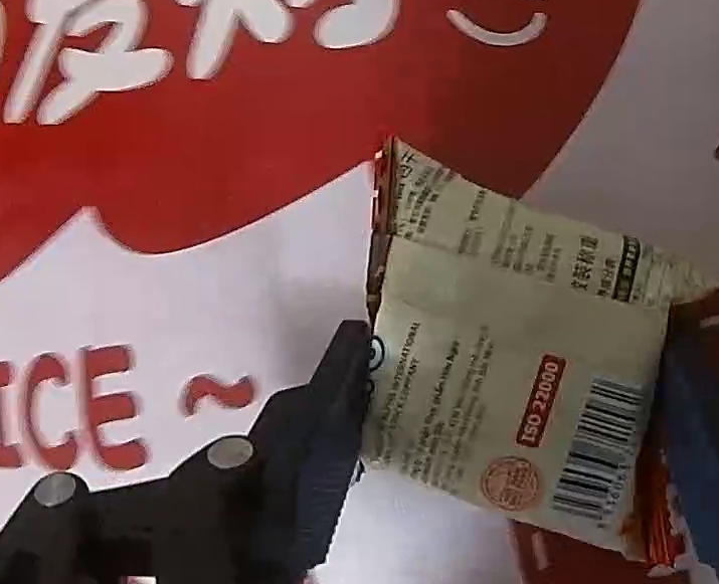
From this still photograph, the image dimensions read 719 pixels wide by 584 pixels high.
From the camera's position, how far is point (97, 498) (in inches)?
3.38

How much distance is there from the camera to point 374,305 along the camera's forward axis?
0.116 metres

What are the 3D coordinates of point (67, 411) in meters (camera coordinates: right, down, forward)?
(-0.081, 0.035, 0.155)

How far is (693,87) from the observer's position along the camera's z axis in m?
0.123

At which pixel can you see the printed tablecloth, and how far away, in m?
(266, 263), 0.145 m

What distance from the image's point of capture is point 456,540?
12.6 cm

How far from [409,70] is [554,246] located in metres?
0.061

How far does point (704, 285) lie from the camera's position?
10.6 cm

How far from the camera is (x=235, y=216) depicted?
0.487 feet

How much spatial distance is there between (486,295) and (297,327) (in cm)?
4.8

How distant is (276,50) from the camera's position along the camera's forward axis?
153 millimetres

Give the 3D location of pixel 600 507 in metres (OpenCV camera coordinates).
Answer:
(0.042, 0.042, 0.104)

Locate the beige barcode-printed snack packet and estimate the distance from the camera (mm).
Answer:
[508, 384], 109 mm

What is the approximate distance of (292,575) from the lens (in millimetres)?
77

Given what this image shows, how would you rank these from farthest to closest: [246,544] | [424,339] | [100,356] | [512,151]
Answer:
[100,356] > [512,151] > [424,339] > [246,544]

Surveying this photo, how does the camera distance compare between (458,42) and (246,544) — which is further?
(458,42)

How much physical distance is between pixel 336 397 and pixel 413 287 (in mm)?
26

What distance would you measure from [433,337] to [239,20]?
0.104 meters

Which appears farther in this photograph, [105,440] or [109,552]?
[105,440]
